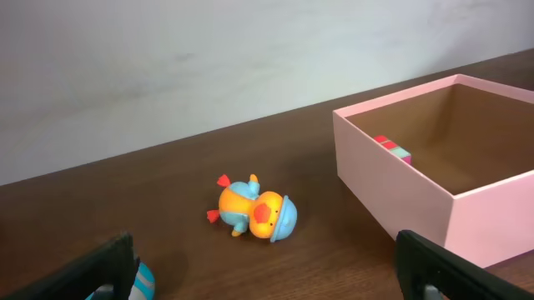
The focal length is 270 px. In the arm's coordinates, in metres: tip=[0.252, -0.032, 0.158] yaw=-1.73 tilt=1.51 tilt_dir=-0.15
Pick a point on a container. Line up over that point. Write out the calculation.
Container: pixel (400, 187)
Spot straight below the gripper: below the picture
Offset right in the picture ≈ 0.103 m
Offset up in the picture ≈ 0.127 m
Picture right, in the arm's axes = (cos(yaw), sin(yaw)) = (cos(-1.73), sin(-1.73)) = (-0.159, -0.987)
Picture up, in the arm's axes = (-sin(yaw), cos(yaw)) = (0.987, -0.159)
Move = offset right × picture right + offset up × picture up = 0.103 × (-0.159, -0.987) + 0.127 × (0.987, -0.159) = (0.109, -0.122) m
Goal = tip + move = (0.252, -0.032) + (0.109, -0.122) = (0.361, -0.154) m
Distance to move = √(0.109² + (-0.122)²) = 0.164 m
Lined up to begin with (within 0.02 m)? 0.164 ≥ 0.02, so no
